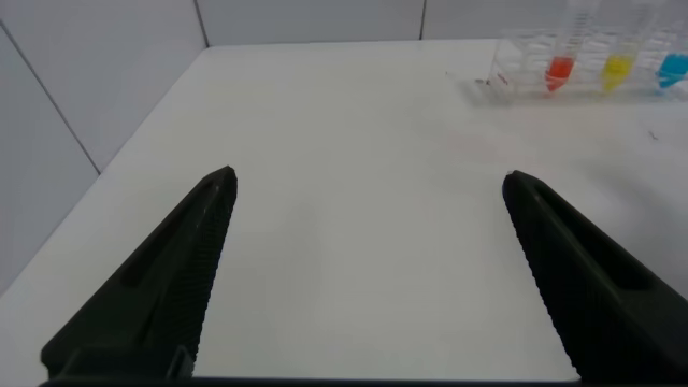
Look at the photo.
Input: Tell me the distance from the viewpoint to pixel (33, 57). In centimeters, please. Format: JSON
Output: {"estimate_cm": 29.2}
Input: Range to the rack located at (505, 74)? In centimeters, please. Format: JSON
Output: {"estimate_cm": 46.5}
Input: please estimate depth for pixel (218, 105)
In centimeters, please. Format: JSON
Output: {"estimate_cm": 46.1}
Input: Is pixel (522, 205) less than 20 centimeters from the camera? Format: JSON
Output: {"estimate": true}
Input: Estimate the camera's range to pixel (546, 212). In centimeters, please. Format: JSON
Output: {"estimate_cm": 9.2}
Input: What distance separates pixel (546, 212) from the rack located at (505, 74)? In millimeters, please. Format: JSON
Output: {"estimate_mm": 442}
